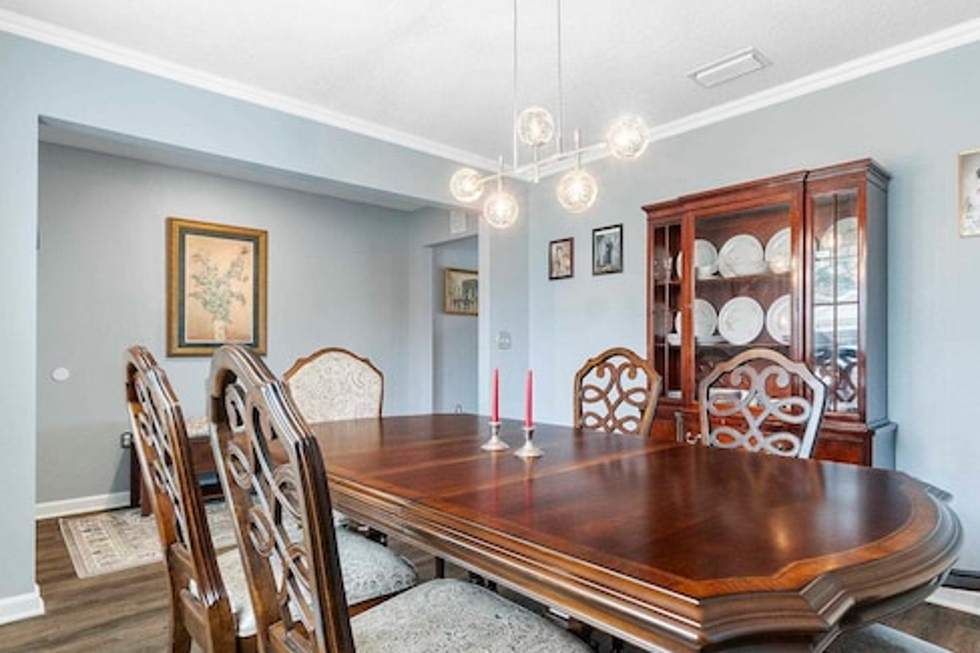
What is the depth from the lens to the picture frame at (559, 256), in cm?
425.4
